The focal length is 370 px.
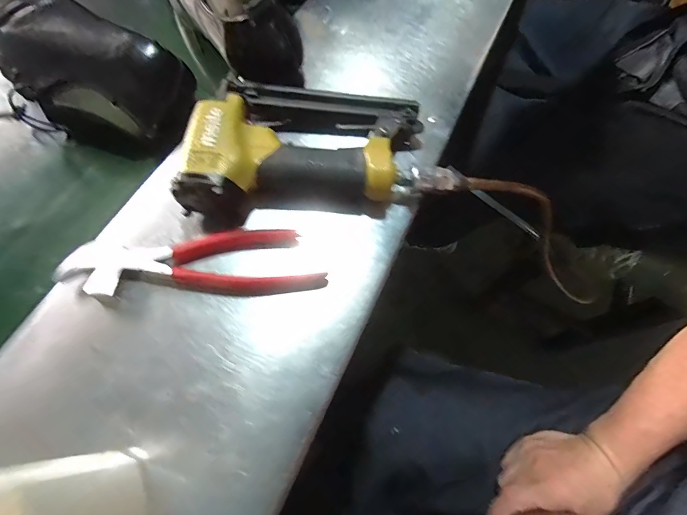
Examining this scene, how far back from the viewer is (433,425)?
459 mm

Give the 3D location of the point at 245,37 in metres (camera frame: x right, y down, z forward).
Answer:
(-0.086, -0.193, 0.323)

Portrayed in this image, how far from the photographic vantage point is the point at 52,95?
34.6 centimetres

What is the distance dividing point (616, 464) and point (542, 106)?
46.8cm

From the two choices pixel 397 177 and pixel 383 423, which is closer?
pixel 397 177

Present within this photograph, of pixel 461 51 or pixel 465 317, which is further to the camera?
pixel 465 317

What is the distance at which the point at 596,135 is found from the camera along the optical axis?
20.42 inches

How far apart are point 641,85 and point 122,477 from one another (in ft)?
2.52

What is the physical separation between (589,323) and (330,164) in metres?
0.88

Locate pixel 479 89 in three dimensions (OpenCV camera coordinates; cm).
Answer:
(21.1, -26.2, 57.3)

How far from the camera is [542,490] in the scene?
35.4 centimetres

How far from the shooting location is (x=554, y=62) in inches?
23.08

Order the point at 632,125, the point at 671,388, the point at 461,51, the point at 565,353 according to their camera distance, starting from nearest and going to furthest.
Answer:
the point at 671,388, the point at 461,51, the point at 632,125, the point at 565,353

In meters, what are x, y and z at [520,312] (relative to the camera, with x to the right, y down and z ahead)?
(0.467, 0.145, 0.972)

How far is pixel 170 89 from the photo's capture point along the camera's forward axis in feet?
1.13

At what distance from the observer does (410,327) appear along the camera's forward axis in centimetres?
106.4

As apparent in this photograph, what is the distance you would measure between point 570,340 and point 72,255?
1.03 meters

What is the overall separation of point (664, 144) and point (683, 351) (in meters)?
0.30

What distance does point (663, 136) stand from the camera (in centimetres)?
49.9

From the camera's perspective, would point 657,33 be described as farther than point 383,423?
Yes

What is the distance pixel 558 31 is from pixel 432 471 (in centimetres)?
66.9

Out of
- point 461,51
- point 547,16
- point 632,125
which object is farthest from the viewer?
point 547,16

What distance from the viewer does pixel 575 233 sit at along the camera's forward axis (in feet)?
1.84
